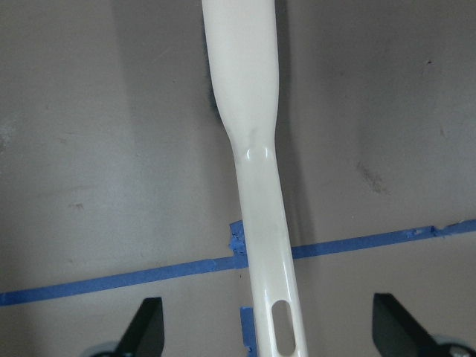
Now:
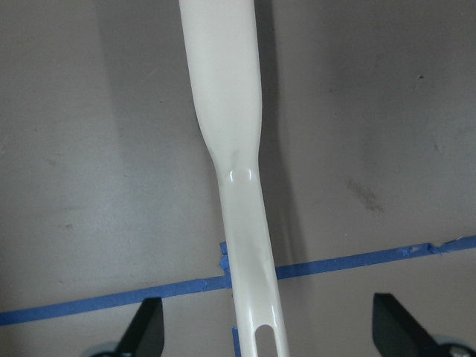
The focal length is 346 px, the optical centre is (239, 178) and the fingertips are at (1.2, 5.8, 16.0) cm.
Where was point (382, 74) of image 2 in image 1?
[392, 58]
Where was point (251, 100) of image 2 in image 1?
[269, 79]
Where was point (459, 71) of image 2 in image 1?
[466, 57]
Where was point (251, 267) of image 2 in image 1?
[267, 244]
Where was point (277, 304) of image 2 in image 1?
[293, 280]
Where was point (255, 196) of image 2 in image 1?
[272, 174]
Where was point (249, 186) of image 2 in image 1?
[266, 164]
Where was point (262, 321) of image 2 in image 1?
[278, 297]
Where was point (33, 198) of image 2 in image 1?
[44, 177]
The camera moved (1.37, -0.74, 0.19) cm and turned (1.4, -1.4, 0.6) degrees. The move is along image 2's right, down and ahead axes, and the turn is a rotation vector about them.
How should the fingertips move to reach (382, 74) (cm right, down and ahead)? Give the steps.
Match in image 1: (392, 58)
Lens distortion: small
Corrected for the turn = (392, 58) rotated by (-1.4, 1.4, -0.6) degrees = (400, 64)
Shift in x = 400 - 382 = 18 px
Pixels from centre = 400 - 239 = 161 px
Depth = (focal length * move right - pixels from centre * move ahead) / shift = (346 * 1.37 - 161 * 0.19) / 18 = (474.02 - 30.59) / 18 = 443.43 / 18 = 24.6 cm
Right of the camera = (x - centre x) * depth / focal length = (382 - 239) * 24.6 / 346 = 10.2 cm
Down from the camera = (y - centre y) * depth / focal length = (74 - 178) * 24.6 / 346 = -7.4 cm
From the fingertips = (right, down, depth) - fingertips = (10.2, -7.4, 24.6) - (1.2, 5.8, 16.0) = (9.0, -13.2, 8.6) cm
Is that point where the fingertips would close? no
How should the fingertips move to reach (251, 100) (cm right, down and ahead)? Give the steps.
Match in image 1: (269, 79)
Lens distortion: small
Corrected for the turn = (269, 79) rotated by (-1.4, 1.4, -0.6) degrees = (276, 88)
Shift in x = 276 - 251 = 25 px
Pixels from centre = 276 - 239 = 37 px
Depth = (focal length * move right - pixels from centre * move ahead) / shift = (346 * 1.37 - 37 * 0.19) / 25 = (474.02 - 7.03) / 25 = 466.99 / 25 = 18.7 cm
Right of the camera = (x - centre x) * depth / focal length = (251 - 239) * 18.7 / 346 = 0.6 cm
Down from the camera = (y - centre y) * depth / focal length = (100 - 178) * 18.7 / 346 = -4.2 cm
From the fingertips = (right, down, depth) - fingertips = (0.6, -4.2, 18.7) - (1.2, 5.8, 16.0) = (-0.6, -10.0, 2.7) cm
Is that point where the fingertips would close? no
